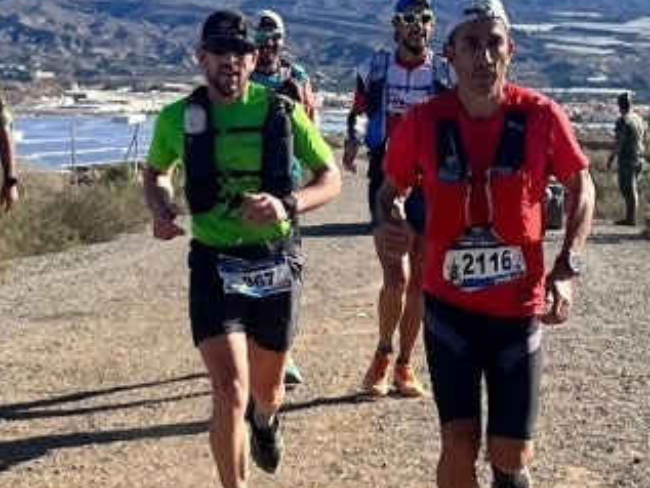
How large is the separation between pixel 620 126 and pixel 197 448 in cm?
1401

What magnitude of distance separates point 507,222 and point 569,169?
0.96 ft

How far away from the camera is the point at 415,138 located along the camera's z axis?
5.08m

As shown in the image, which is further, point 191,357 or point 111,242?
point 111,242

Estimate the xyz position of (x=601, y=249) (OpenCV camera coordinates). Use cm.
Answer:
(324, 6, 1751)

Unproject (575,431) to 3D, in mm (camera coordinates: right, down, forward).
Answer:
(1283, 962, 7667)

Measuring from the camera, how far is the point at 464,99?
504cm

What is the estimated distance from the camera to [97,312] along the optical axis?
38.2ft

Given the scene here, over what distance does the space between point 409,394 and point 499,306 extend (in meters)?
3.49

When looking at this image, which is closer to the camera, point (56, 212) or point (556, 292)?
point (556, 292)

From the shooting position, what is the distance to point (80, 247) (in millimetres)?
17718

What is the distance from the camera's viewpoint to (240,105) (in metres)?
5.84

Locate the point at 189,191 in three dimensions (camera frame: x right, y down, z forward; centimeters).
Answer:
(-52, -20, 578)

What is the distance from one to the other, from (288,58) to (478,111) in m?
4.16

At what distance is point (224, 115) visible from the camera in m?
5.83

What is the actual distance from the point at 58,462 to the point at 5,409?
1196 millimetres

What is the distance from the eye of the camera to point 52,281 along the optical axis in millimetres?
13642

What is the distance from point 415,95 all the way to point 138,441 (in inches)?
94.0

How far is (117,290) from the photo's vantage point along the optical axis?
42.9 ft

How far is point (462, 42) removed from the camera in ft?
16.3

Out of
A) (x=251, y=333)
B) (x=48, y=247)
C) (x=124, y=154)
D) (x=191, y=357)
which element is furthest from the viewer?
(x=124, y=154)

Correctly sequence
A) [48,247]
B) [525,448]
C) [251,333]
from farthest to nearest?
[48,247], [251,333], [525,448]

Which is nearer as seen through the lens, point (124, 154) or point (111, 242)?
point (111, 242)
